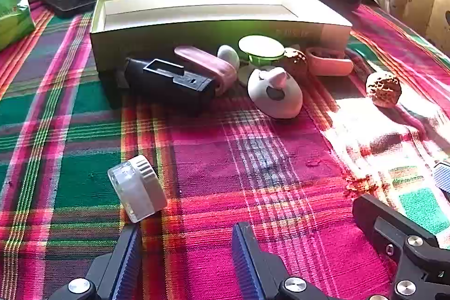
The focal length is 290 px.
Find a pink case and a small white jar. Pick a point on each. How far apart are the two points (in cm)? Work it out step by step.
Pink case: pixel (208, 66), depth ≈ 18.5 cm
Small white jar: pixel (138, 189), depth ≈ 11.8 cm
Offset in the image plane ≈ 8.3 cm
Depth offset = 18.5 - 11.8 = 6.7 cm
Straight-line distance = sqrt(offset in the image plane^2 + depth offset^2) = sqrt(8.3^2 + 6.7^2) = 10.7 cm
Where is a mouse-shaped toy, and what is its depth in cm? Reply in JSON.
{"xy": [273, 94], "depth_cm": 17.2}
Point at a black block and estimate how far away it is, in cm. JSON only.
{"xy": [171, 85], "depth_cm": 17.7}
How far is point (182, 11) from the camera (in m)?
0.308
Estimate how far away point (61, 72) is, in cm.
22.7
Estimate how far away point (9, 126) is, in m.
0.183
